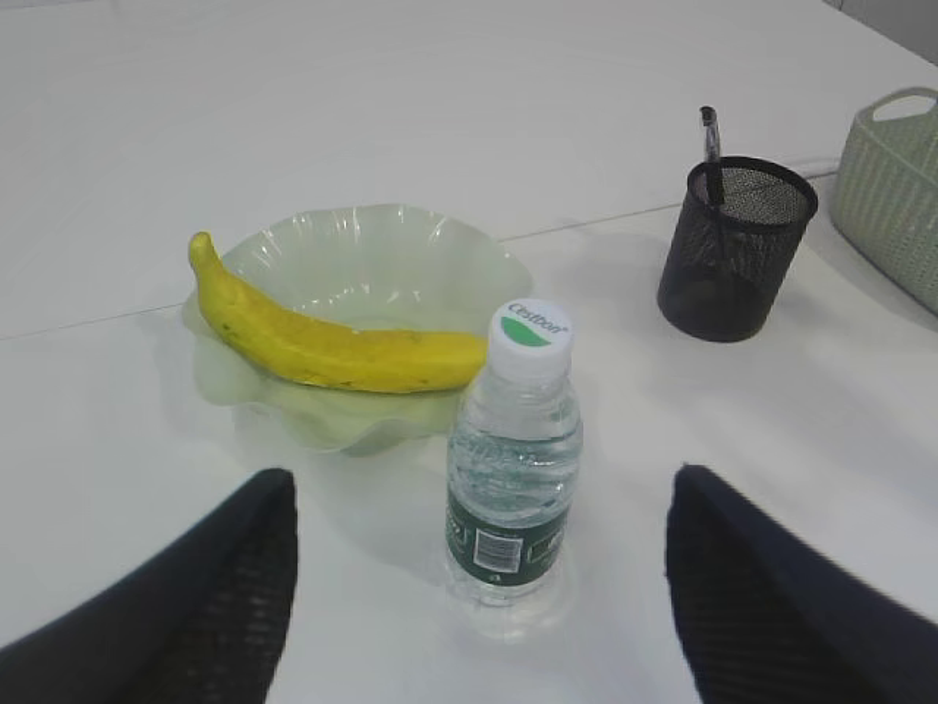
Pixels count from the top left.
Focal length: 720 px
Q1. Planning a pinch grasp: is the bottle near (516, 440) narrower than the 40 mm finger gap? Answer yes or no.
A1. no

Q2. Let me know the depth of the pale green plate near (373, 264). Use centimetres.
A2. Maybe 53.3 cm.

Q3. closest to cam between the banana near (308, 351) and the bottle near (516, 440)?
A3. That would be the bottle.

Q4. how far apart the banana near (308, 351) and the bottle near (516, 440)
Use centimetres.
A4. The distance is about 20.4 cm.

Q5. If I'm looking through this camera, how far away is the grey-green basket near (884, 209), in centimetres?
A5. 56.5 cm or so.

